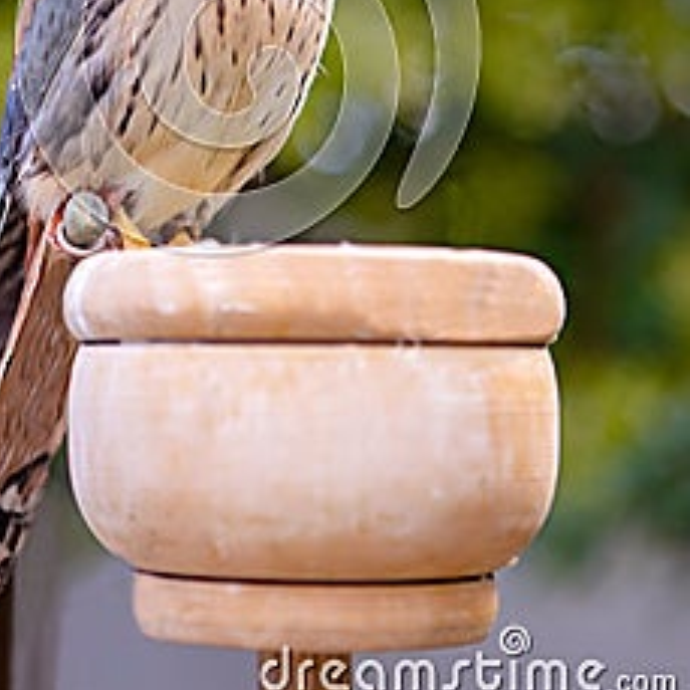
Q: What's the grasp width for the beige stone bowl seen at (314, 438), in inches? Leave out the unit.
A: 4.2
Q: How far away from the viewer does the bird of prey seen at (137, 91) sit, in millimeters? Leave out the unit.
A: 798
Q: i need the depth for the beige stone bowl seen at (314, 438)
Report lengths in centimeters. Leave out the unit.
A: 65.9
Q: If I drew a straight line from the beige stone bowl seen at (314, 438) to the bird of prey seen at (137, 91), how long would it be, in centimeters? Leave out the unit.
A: 16.3
